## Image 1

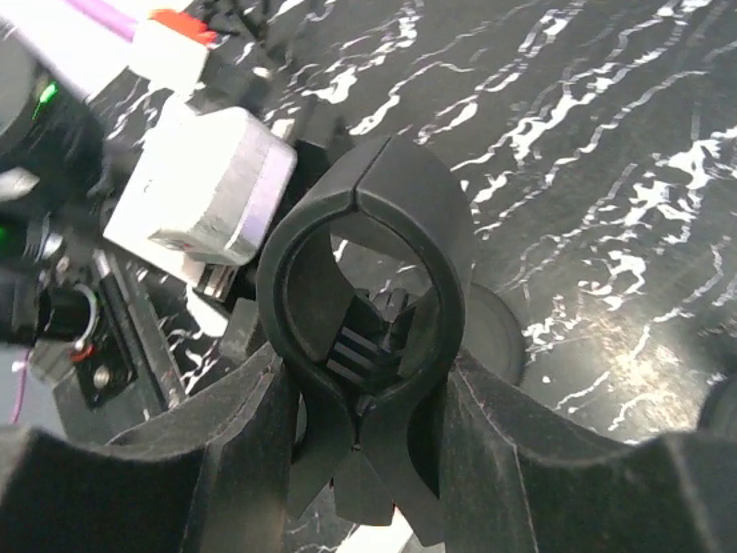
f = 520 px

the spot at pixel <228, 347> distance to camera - 19.8 cm
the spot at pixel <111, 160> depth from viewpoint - 22.6 cm
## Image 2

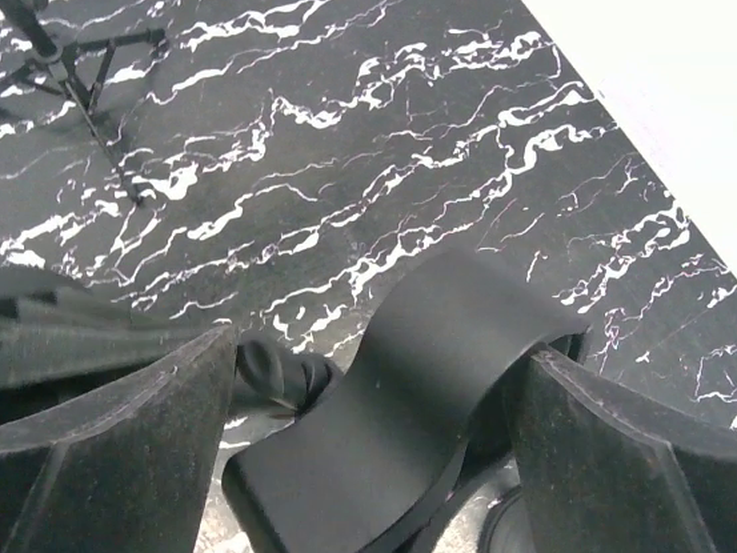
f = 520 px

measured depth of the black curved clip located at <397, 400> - 14.2 cm
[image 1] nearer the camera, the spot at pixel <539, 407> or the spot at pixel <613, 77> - The spot at pixel <539, 407>
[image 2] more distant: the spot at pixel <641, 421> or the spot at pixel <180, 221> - The spot at pixel <180, 221>
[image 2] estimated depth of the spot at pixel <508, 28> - 55.1 cm
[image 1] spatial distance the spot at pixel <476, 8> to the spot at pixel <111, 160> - 36.2 cm
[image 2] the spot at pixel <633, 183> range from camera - 51.8 cm
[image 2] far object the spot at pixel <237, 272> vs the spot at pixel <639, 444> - The spot at pixel <237, 272>
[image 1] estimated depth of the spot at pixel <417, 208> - 9.9 cm
